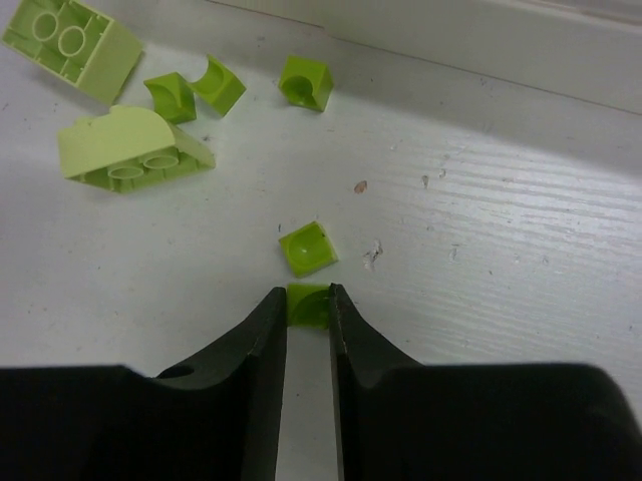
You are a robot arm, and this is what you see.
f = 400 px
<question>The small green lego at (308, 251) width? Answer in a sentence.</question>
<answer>My estimate is 0.017 m.</answer>
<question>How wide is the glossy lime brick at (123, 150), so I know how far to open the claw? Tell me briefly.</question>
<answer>About 0.048 m across.</answer>
